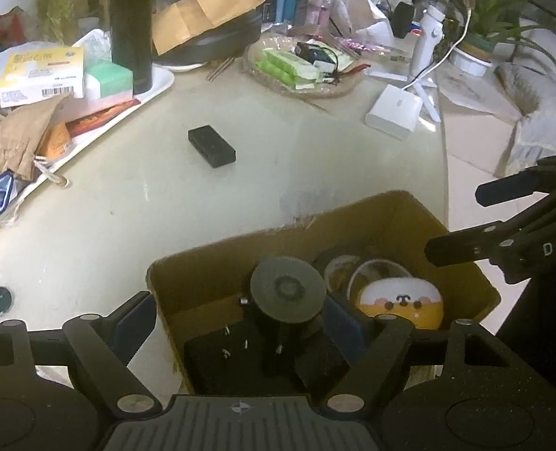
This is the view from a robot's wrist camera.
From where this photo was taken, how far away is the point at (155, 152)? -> 16.2 inches
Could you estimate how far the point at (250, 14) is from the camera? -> 23.6 inches
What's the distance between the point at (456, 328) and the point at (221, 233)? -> 10.8 inches
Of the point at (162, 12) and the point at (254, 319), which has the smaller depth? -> the point at (254, 319)
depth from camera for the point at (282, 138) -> 18.6 inches
